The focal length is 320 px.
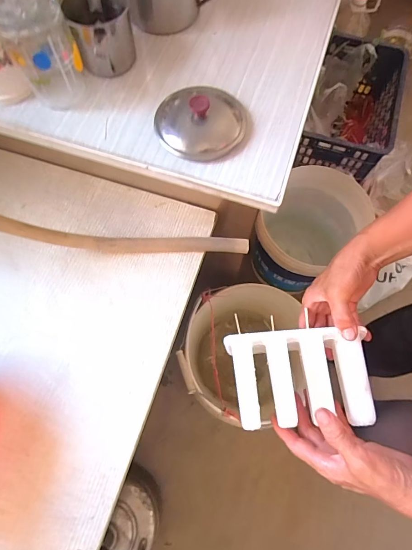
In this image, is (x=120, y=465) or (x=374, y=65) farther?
(x=374, y=65)

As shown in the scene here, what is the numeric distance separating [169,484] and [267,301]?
62.1 centimetres

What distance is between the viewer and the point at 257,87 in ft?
1.271

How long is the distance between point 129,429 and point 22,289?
0.837 ft

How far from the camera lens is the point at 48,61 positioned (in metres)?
0.314

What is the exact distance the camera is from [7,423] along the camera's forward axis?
416mm

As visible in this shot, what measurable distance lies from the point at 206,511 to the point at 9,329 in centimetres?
85.1

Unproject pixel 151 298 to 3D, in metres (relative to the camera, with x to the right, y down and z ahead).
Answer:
(-0.081, 0.034, 0.479)

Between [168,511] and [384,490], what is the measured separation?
0.832 meters

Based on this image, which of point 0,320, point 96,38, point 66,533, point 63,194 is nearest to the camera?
point 96,38

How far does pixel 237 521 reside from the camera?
3.293ft

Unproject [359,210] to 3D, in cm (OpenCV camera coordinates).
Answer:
(46.0, -19.6, 97.4)

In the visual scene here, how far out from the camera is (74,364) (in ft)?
1.467

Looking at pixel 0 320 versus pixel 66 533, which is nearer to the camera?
pixel 66 533

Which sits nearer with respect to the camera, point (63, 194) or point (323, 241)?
point (63, 194)

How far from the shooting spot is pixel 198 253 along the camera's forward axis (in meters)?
0.498

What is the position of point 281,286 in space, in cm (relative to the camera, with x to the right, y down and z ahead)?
(24.8, 3.7, 107.6)

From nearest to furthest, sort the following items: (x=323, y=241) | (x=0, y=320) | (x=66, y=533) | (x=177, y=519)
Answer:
(x=66, y=533)
(x=0, y=320)
(x=177, y=519)
(x=323, y=241)

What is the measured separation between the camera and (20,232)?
42.3cm

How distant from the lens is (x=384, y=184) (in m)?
1.243

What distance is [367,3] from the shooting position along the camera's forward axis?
45.92 inches

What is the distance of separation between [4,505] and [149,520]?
1.853 feet

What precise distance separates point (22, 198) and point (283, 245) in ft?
3.046
